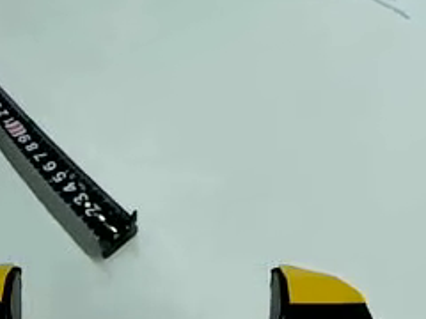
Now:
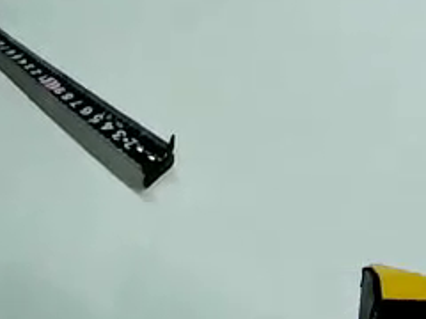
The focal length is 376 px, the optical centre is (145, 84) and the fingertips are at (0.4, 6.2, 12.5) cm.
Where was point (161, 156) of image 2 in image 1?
[122, 228]
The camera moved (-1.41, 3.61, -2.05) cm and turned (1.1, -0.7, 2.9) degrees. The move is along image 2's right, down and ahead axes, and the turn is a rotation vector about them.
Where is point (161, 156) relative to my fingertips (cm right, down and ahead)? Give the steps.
Same point in image 1: (122, 228)
Lens distortion: small
Corrected for the turn = (122, 228) rotated by (-1.1, 0.7, -2.9) degrees = (134, 237)
Disparity in y = 237 - 156 = 81 px
Pixels from centre = 237 - 84 = 153 px
Depth = (focal length · move down - pixels from centre · move ahead) / disparity = (376 · 3.61 - 153 · (-2.05)) / 81 = (1357.36 - (-313.65)) / 81 = 1671.01 / 81 = 20.6 cm
Right of the camera = (x - centre x) · depth / focal length = (161 - 145) · 20.6 / 376 = 0.9 cm
Down from the camera = (y - centre y) · depth / focal length = (156 - 84) · 20.6 / 376 = 3.9 cm
From the fingertips = (right, down, depth) - fingertips = (0.9, 3.9, 20.6) - (0.4, 6.2, 12.5) = (0.5, -2.3, 8.1) cm
Would closing now pinch that exact spot? no
